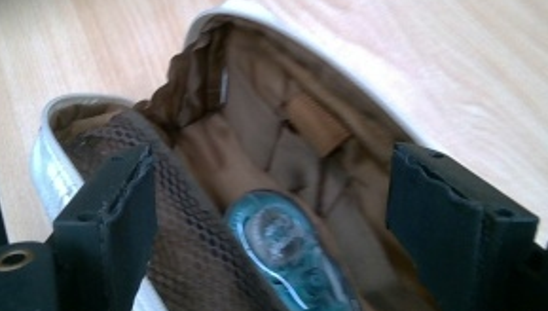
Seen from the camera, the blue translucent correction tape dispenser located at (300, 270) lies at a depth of 0.21 m.
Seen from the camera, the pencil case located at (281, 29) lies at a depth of 0.15 m.
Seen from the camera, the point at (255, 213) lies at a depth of 0.22 m.
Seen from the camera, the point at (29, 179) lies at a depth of 0.24 m.
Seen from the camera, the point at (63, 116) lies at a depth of 0.17 m.
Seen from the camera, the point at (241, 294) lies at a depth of 0.16 m.
